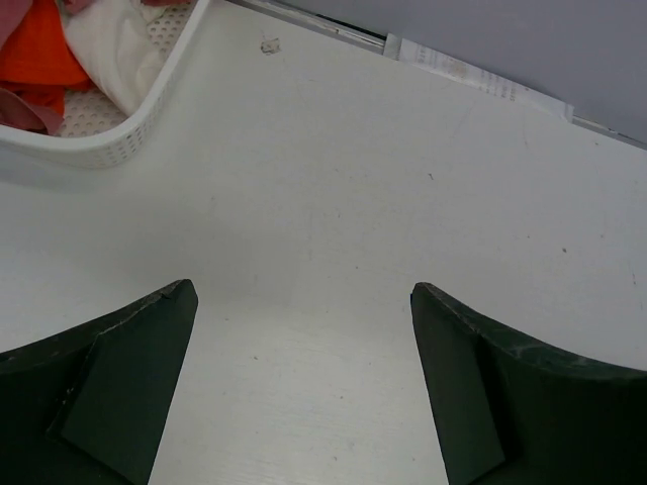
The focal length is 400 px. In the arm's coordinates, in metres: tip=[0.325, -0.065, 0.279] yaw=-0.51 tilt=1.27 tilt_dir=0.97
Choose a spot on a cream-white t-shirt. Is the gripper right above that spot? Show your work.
Cream-white t-shirt: at (113, 50)
Spot straight below the gripper: (238, 357)
Error right in the image ≈ -0.150 m
Error up in the image ≈ 0.282 m
Image right, in the arm's axes = (cos(yaw), sin(yaw)) = (cos(-0.51), sin(-0.51)) = (0.873, -0.488)
Image up, in the arm's axes = (-sin(yaw), cos(yaw)) = (0.488, 0.873)
Move = error right × image right + error up × image up = -0.150 × (0.873, -0.488) + 0.282 × (0.488, 0.873) = (0.007, 0.319) m
Target = tip + move = (0.325, -0.065) + (0.007, 0.319) = (0.332, 0.254) m
Distance to move = √(0.007² + 0.319²) = 0.319 m
Lined up (within 0.02 m)? 0.319 ≥ 0.02, so no
